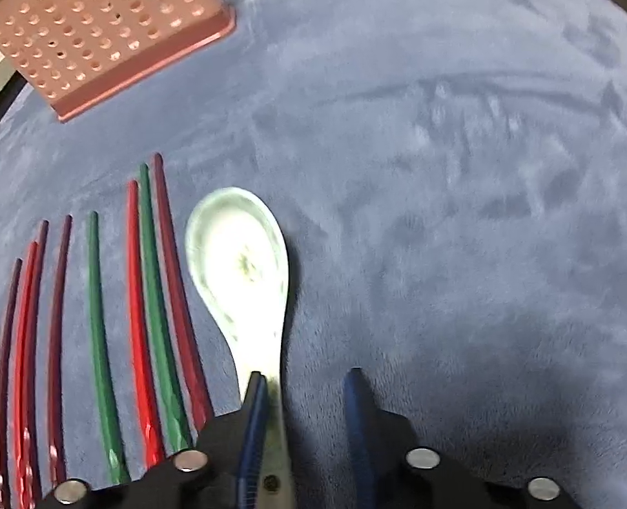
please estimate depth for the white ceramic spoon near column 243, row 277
15.1 cm
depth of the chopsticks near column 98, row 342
16.3 cm
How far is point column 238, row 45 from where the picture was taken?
26.5 cm
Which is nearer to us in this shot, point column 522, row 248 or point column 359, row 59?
point column 522, row 248
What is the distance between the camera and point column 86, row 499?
5.7 cm
